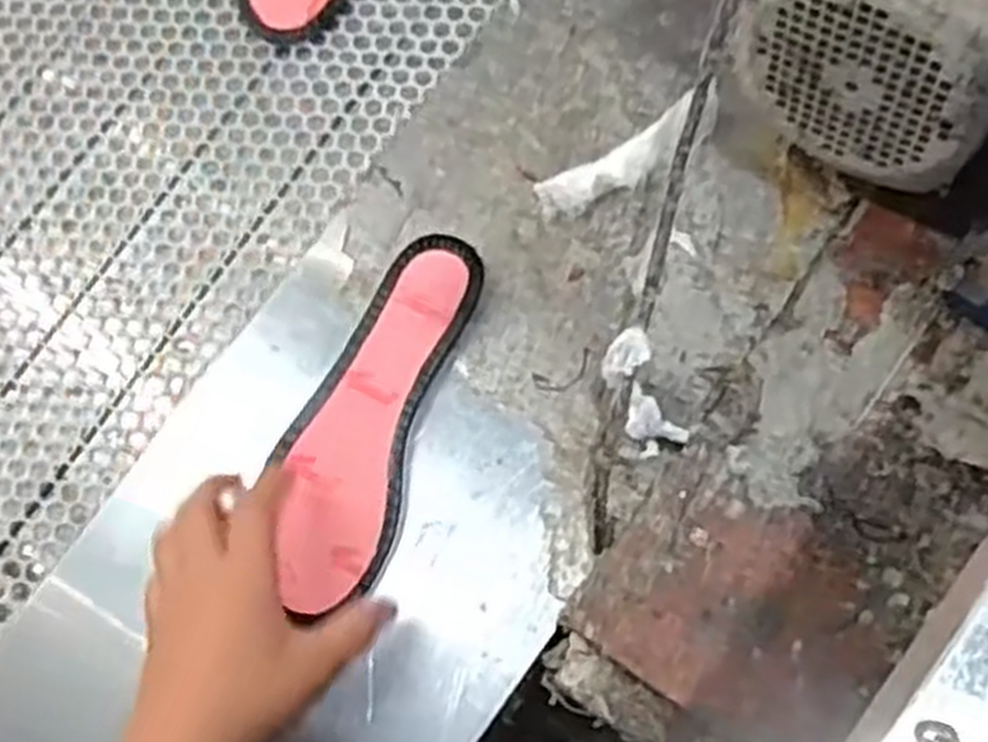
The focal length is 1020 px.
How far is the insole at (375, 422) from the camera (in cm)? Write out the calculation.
Edge pixels: (427, 236), (295, 621)
Real size ~ 22.9 cm
Apparent size = sqrt((427 - 295)**2 + (621 - 236)**2) = 407 px
Distance = focal length * real size / apparent size = 1020 * 22.9 / 407 = 57.4 cm
